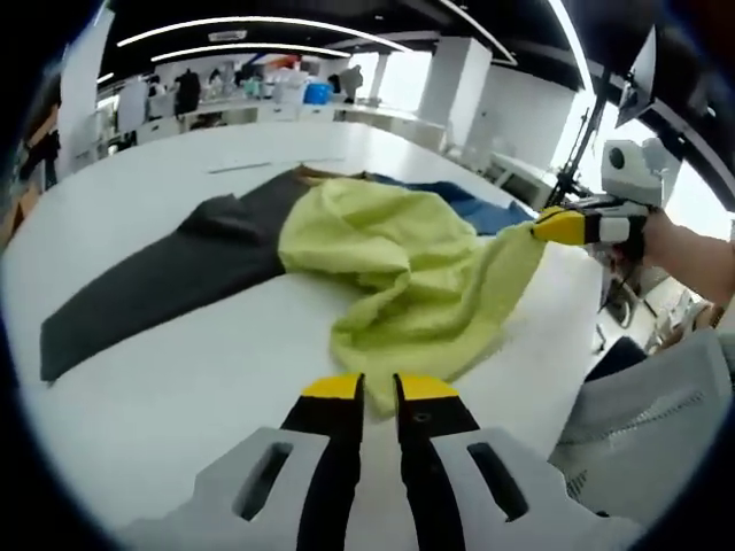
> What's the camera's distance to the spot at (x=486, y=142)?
The spot at (x=486, y=142) sits about 4.055 metres away.
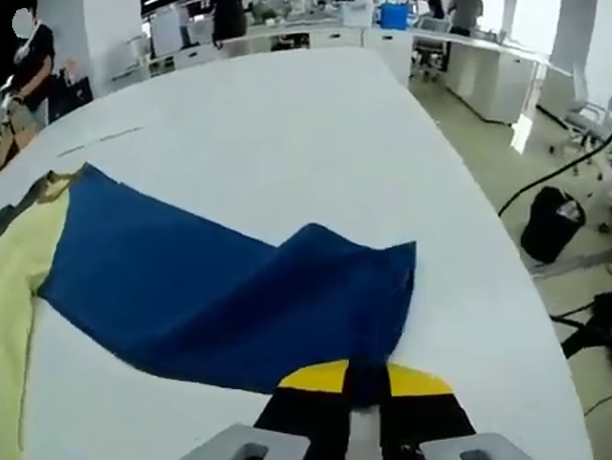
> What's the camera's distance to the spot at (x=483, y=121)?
The spot at (x=483, y=121) sits about 2.148 metres away.
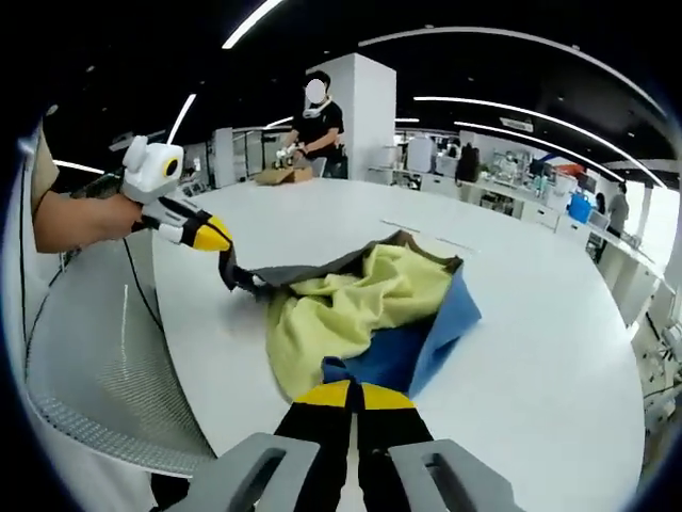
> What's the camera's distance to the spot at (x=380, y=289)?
The spot at (x=380, y=289) sits about 0.243 metres away.
